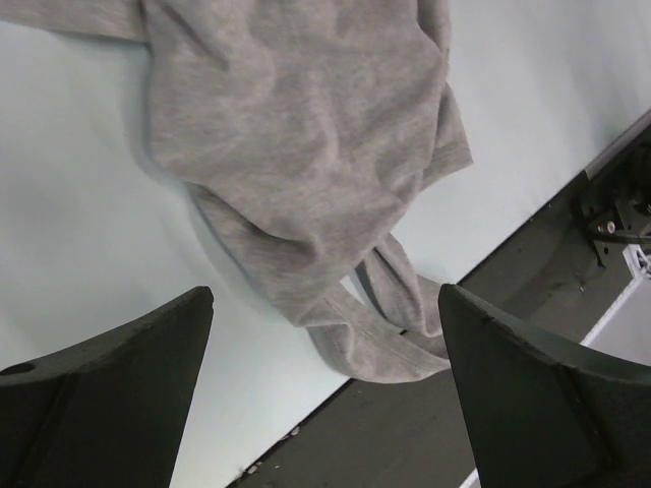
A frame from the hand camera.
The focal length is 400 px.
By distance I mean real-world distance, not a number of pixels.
Straight-line distance, pixel (x=82, y=68) to pixel (x=280, y=453): 8.5 inches.
Straight-line distance, pixel (x=374, y=416) to pixel (x=215, y=394): 4.0 inches.
Straight-line distance, pixel (x=28, y=170) to pixel (x=106, y=429): 5.6 inches.
Pixel (x=118, y=53) sits deeper in the scene than pixel (x=106, y=429), by 4.1 inches.
Between pixel (x=28, y=170) and pixel (x=280, y=453), the greater distance from the camera belongs to pixel (x=280, y=453).
Between pixel (x=374, y=416) and pixel (x=215, y=394), the lens is nearest to pixel (x=215, y=394).
